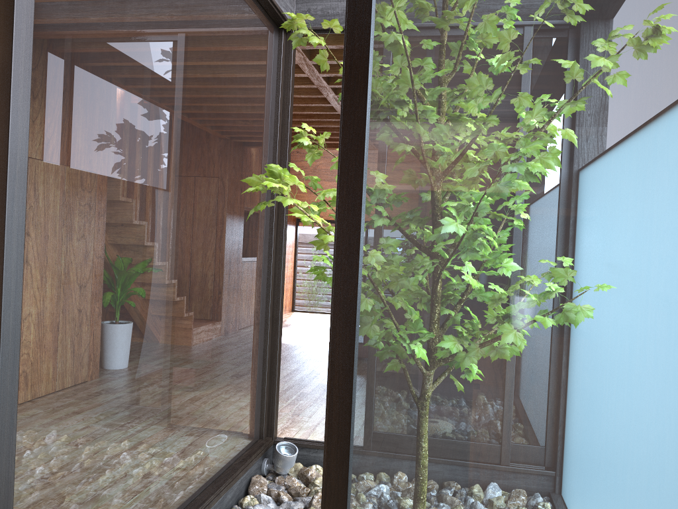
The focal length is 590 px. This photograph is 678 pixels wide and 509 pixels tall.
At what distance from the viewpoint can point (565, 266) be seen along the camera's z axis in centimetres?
103

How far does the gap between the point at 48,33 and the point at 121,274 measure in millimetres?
711

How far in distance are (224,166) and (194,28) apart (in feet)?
1.92

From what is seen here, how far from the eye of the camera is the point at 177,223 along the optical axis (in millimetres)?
2164

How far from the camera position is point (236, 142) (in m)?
2.69

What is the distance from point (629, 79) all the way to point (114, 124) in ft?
4.57

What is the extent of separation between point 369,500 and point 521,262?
520 millimetres

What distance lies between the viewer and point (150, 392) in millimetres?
2037

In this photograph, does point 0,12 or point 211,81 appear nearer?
point 0,12

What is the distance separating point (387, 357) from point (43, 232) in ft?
3.13

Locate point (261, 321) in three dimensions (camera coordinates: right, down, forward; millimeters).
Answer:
(-469, 342, 3176)

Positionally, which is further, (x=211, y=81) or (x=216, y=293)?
(x=216, y=293)

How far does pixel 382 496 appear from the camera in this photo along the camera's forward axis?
1.09 metres

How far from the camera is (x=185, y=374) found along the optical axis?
2300mm

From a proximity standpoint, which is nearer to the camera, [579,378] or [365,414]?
[579,378]

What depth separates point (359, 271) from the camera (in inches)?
42.7

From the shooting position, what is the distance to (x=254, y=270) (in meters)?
3.02

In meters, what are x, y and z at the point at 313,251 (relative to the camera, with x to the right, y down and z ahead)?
(-0.58, -0.11, 9.76)

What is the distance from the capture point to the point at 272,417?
3.26m

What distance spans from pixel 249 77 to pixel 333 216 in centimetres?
98

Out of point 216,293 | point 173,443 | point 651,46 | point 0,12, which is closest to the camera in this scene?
point 651,46

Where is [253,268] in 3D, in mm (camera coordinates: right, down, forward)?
(-487, 52, 2997)

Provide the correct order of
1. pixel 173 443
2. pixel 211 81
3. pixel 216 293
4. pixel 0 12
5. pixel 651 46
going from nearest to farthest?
pixel 651 46 < pixel 0 12 < pixel 173 443 < pixel 211 81 < pixel 216 293
